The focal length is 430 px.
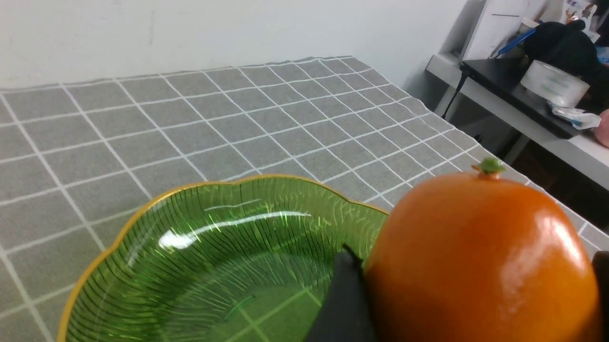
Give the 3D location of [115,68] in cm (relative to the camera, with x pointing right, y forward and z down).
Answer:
(-19.3, 43.6, -11.0)

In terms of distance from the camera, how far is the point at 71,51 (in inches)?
15.63

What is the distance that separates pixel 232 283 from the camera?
0.291m

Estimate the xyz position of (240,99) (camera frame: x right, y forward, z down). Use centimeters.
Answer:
(-7.5, 48.6, -8.7)

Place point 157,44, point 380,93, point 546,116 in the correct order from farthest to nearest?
point 546,116
point 380,93
point 157,44

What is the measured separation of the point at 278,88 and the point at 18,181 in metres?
0.308

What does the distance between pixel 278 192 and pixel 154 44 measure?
0.776 feet

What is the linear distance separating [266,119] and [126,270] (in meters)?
0.260

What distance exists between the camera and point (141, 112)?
40.9 cm

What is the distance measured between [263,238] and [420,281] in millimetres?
234

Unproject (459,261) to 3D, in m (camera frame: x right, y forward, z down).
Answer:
(0.030, 0.086, 0.017)

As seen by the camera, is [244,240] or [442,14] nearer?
[244,240]

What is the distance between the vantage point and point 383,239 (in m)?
0.102

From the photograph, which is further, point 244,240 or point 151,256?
point 244,240

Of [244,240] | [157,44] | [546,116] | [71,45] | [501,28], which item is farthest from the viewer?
[501,28]

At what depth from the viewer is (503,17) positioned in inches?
35.08

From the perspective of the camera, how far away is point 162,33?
448mm

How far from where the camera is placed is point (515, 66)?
0.938m

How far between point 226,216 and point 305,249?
0.219 ft

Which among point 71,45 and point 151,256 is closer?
point 151,256

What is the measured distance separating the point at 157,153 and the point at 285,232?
13.8 centimetres

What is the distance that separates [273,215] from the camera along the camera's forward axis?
31.9 cm

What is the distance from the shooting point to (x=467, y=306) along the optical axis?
83mm
